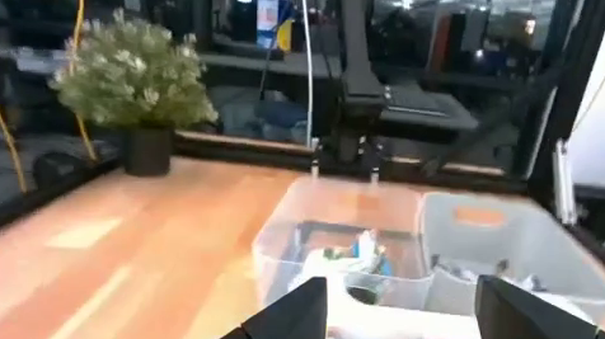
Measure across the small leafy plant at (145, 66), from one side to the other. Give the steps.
Actual span: about 14.9 cm
Edge pixels: (123, 127), (160, 26)
Apparent span = sqrt((160 - 123)^2 + (127 - 26)^2) = 108 px
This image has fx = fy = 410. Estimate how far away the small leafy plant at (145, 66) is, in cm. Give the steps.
Depth = focal length * actual span / apparent span = 410 * 14.9 / 108 = 56.6 cm
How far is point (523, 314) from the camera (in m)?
0.08
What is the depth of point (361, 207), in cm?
62.8
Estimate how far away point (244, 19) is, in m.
1.35
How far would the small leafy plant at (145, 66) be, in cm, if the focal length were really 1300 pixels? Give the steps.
Depth = focal length * actual span / apparent span = 1300 * 14.9 / 108 = 179.4 cm
